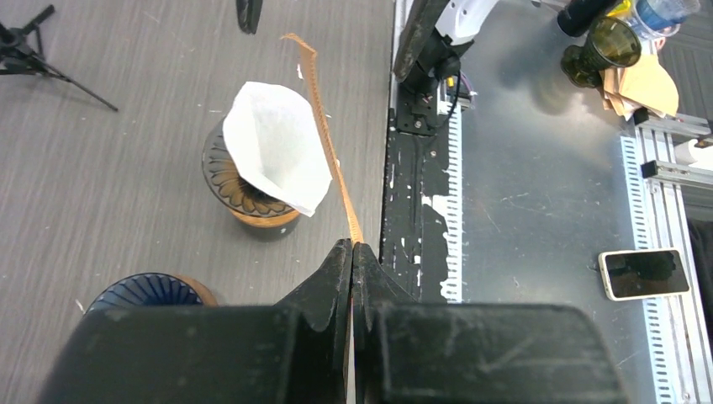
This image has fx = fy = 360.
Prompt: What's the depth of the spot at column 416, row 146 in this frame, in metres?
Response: 0.60 m.

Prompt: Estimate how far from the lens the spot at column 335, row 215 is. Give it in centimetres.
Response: Close to 54 cm.

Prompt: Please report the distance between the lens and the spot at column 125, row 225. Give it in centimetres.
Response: Depth: 48 cm.

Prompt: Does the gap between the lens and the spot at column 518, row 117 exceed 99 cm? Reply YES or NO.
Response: NO

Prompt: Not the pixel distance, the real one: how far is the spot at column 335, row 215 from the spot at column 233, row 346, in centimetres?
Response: About 51 cm, straight-line.

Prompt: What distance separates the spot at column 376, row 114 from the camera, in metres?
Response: 0.60 m or so.

